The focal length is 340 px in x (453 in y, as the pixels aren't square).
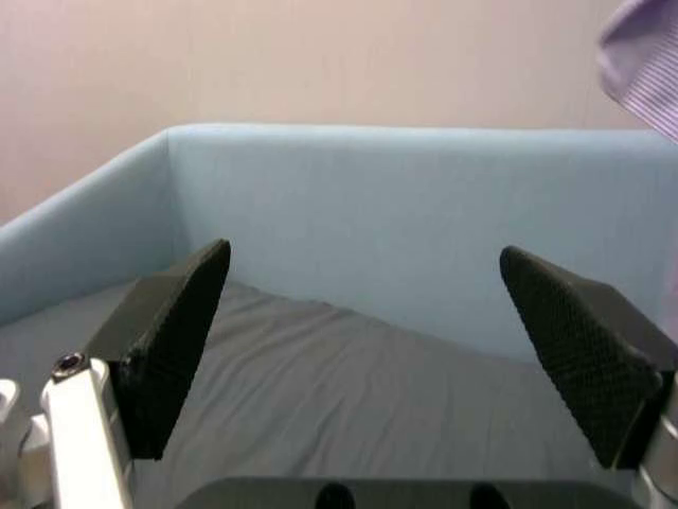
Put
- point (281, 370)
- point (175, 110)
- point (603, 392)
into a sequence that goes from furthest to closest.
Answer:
1. point (175, 110)
2. point (281, 370)
3. point (603, 392)

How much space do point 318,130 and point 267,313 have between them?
0.33m

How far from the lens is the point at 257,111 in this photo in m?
0.99

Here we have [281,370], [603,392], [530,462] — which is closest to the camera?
[603,392]

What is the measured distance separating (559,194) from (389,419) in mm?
380

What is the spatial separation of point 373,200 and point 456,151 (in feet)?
0.58

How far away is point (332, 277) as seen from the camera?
30.60 inches

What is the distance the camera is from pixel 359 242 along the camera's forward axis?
735mm

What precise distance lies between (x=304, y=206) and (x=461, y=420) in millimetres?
483

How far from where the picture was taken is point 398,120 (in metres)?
0.80

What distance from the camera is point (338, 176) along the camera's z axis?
0.75 meters

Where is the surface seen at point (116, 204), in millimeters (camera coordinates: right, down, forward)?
(-605, -109, 935)

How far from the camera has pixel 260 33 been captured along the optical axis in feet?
3.11

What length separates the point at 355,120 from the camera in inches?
33.67

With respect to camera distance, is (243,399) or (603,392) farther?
(243,399)

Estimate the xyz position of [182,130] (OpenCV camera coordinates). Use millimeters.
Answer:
(-465, -286, 1034)

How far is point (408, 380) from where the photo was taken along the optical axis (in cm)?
54.5

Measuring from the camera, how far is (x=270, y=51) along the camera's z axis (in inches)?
37.06

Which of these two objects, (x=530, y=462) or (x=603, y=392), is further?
(x=530, y=462)

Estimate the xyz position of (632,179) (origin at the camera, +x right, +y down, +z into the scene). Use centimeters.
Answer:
(43.5, -8.5, 49.8)

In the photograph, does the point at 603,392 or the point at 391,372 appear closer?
the point at 603,392

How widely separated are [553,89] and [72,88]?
1591 mm

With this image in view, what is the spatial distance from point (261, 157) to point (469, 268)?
0.53 meters
